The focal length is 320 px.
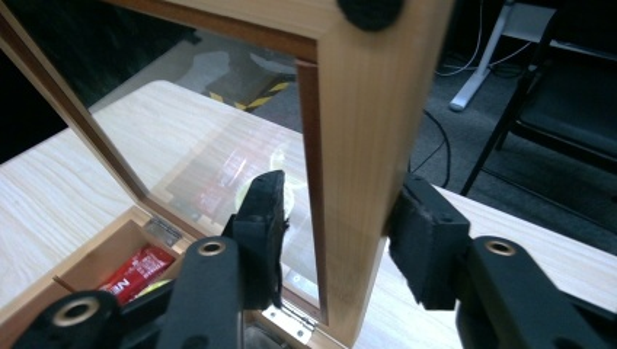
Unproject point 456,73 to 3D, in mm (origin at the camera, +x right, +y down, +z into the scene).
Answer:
(835, -568, 1773)

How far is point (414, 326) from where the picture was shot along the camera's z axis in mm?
289

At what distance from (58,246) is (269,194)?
1.269 ft

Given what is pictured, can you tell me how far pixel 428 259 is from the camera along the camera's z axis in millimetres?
73

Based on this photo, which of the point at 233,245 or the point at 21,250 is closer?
the point at 233,245

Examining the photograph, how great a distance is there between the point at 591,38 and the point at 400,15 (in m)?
0.93

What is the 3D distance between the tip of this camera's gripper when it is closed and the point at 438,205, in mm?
42

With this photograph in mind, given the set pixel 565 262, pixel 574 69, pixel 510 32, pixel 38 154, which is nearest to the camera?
pixel 565 262

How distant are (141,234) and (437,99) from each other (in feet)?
5.27

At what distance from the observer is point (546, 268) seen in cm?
32.5

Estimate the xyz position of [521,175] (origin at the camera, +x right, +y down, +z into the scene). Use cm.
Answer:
(85.8, 0.4, 126.1)

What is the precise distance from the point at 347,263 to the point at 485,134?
156.0 centimetres

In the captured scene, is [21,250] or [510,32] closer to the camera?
[21,250]

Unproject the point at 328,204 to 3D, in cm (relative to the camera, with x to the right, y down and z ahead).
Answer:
(0.5, 0.8, 8.3)

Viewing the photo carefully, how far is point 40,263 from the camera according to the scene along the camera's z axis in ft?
1.10

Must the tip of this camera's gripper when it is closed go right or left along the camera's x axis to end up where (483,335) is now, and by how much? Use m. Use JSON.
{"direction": "right", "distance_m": 0.027}

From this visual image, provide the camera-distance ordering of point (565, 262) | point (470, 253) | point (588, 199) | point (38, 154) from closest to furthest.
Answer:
1. point (470, 253)
2. point (565, 262)
3. point (38, 154)
4. point (588, 199)

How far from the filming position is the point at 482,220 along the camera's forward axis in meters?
0.37

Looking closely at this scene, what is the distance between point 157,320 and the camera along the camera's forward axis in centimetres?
6.3

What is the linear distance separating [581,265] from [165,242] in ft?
1.35

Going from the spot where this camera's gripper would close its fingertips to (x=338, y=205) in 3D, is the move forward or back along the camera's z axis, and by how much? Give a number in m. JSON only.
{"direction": "back", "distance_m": 0.032}

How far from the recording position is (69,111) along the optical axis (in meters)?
0.19

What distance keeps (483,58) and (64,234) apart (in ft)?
6.16

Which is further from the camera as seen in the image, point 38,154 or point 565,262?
point 38,154

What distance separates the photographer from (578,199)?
117.6 centimetres

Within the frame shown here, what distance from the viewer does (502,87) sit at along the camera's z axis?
1.69 metres

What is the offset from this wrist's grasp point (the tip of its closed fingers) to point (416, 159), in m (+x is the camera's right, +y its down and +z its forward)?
(0.452, -0.070, 1.224)
